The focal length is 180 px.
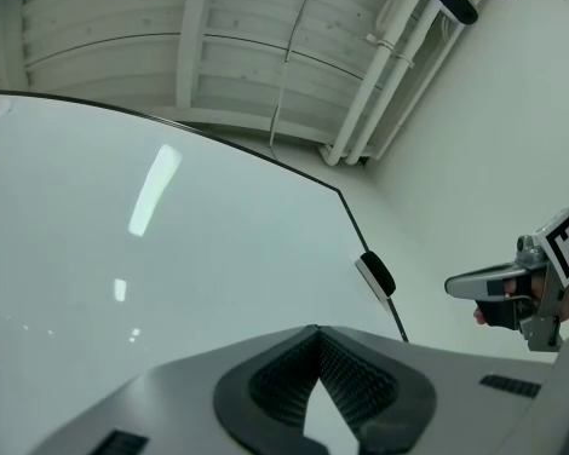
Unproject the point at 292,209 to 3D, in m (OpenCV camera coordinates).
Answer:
(0.017, -0.039, 0.403)

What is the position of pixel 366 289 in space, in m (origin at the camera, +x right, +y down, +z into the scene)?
(0.177, 0.137, 0.359)

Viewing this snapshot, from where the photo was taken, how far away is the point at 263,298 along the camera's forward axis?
241mm

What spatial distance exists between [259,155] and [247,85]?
118.0 cm

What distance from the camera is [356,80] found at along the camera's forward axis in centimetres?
123.7

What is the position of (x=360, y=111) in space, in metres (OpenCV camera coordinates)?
(0.500, -0.826, 1.105)

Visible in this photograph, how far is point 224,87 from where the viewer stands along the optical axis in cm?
120.6

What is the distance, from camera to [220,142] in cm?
42.1

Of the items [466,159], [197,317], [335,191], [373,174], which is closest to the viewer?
[197,317]

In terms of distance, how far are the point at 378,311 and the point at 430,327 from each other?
29.40 inches

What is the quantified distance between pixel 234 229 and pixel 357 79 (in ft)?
5.569

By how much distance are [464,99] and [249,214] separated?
59.92 inches

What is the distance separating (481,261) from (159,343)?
133.7cm

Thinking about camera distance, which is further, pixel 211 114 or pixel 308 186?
pixel 211 114

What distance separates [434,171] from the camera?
0.991 m

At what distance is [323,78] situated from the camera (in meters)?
1.221

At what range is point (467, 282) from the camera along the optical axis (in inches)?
5.50

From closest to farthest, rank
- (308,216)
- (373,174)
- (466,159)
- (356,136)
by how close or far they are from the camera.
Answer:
(308,216) → (466,159) → (356,136) → (373,174)

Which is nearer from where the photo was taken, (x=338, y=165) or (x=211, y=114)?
(x=211, y=114)

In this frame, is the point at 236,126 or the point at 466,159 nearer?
the point at 466,159

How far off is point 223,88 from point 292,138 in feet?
2.260

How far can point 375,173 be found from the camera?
1.515m

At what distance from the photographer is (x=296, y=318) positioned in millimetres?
243
